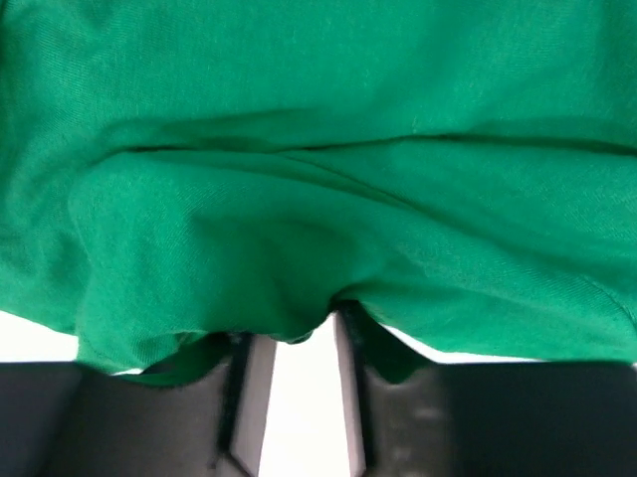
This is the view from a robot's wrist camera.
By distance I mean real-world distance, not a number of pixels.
Q1. distance between the spot at pixel column 310, row 142 and the spot at pixel column 75, row 59?
A1. Roughly 6.3cm

Q2. Tell me how far it is between the spot at pixel column 554, row 137 and the spot at pixel column 516, row 275.
A2. Roughly 4.0cm

Q3. Could you estimate how far the spot at pixel column 310, row 142 is from the camera?
A3. Roughly 10.9cm

Q4. The spot at pixel column 516, row 275 — depth?
A4. Roughly 11.7cm

Q5. Which is more close to camera, the spot at pixel column 380, row 243 or the spot at pixel column 267, row 18?
A5. The spot at pixel column 267, row 18

Q6. Is the spot at pixel column 75, row 59 more distant from the camera than 8cm? (yes/no)
A6. Yes

Q7. The spot at pixel column 231, row 244 is how far from the spot at pixel column 267, row 18?
A7. Roughly 5.7cm

